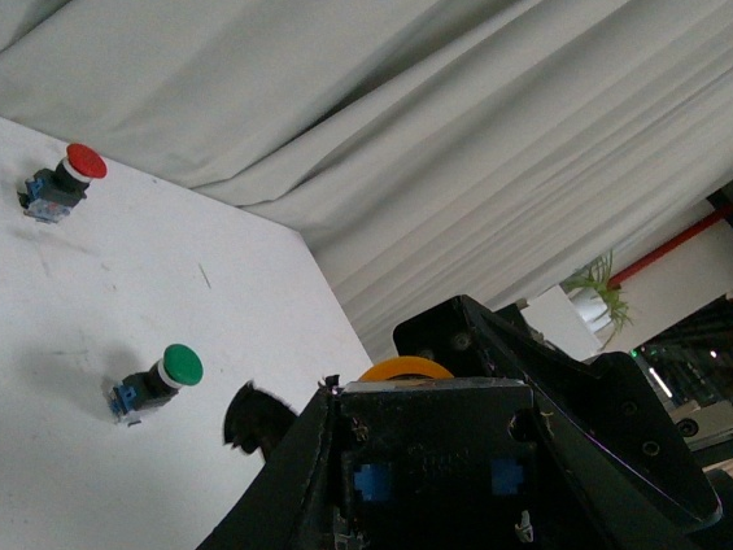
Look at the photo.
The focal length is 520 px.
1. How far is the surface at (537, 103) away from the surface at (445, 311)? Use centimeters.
Roughly 84.5 cm.
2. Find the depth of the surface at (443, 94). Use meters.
Roughly 0.783 m.
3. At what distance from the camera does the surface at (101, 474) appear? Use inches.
Roughly 15.1 in.
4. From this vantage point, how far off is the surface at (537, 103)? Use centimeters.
Roughly 91.2 cm.
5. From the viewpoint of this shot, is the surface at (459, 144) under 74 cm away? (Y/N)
N.
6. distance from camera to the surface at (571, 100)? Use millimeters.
Roughly 896 mm.
